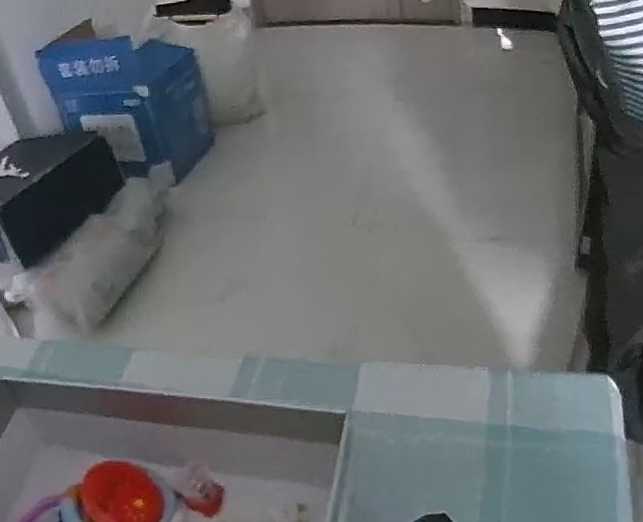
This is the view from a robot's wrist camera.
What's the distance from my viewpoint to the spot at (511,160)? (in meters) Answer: Approximately 1.412 m.
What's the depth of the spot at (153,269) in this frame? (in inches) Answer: Estimated at 46.2 in.
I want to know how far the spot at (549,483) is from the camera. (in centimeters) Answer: About 28.2 cm.
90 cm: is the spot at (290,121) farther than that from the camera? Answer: Yes
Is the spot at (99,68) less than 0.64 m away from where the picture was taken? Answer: No
